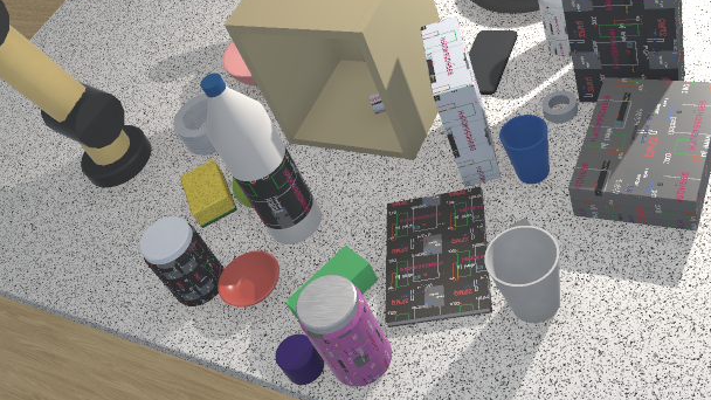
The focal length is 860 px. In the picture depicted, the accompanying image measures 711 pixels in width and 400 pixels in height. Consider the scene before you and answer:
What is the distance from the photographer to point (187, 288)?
4.195 feet

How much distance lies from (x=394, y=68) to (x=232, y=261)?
1.254 ft

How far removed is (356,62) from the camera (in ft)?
5.074

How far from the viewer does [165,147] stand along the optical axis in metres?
1.590

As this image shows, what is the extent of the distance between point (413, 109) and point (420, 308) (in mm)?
334

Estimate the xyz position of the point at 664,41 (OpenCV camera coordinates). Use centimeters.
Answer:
(42.5, -21.8, 118.7)

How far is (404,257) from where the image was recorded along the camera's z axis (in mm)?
1236

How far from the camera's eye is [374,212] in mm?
1326

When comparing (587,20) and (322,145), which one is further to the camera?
(322,145)

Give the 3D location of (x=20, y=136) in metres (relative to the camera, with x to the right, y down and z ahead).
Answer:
(-0.686, -0.131, 1.766)

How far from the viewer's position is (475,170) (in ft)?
4.175

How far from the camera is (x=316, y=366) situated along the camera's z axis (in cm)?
115.7

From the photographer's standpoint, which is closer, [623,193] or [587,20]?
[623,193]

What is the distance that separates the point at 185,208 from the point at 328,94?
1.043 feet

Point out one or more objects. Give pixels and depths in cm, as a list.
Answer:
- cylinder (299, 359): 114.4 cm
- phone (491, 57): 145.0 cm
- bowl (248, 278): 131.7 cm
- box (623, 22): 118.5 cm

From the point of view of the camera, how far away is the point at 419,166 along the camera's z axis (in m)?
1.357

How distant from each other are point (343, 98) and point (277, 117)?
128 millimetres
